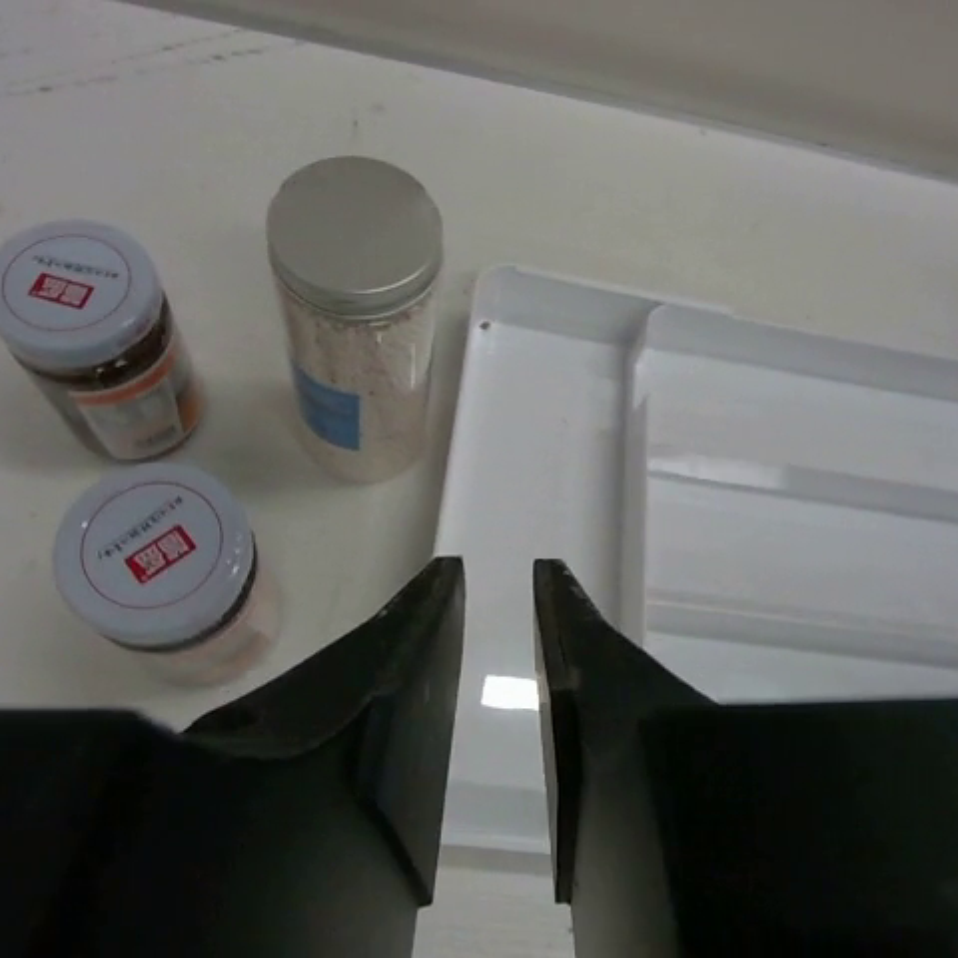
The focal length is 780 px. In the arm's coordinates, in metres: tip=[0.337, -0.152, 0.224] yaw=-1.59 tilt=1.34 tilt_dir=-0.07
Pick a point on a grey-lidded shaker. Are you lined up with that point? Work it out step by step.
Grey-lidded shaker: at (356, 316)
Spot straight below the gripper: (412, 740)
Offset right in the picture ≈ -0.035 m
Offset up in the picture ≈ 0.113 m
Picture right, in the arm's axes = (cos(yaw), sin(yaw)) = (cos(-1.59), sin(-1.59)) = (-0.019, -1.000)
Picture up, in the arm's axes = (-sin(yaw), cos(yaw)) = (1.000, -0.019)
Move = offset right × picture right + offset up × picture up = -0.035 × (-0.019, -1.000) + 0.113 × (1.000, -0.019) = (0.114, 0.033) m
Goal = tip + move = (0.337, -0.152) + (0.114, 0.033) = (0.451, -0.119) m
Distance to move = √(0.114² + 0.033²) = 0.119 m
Lined up (within 0.02 m)? 0.119 ≥ 0.02, so no
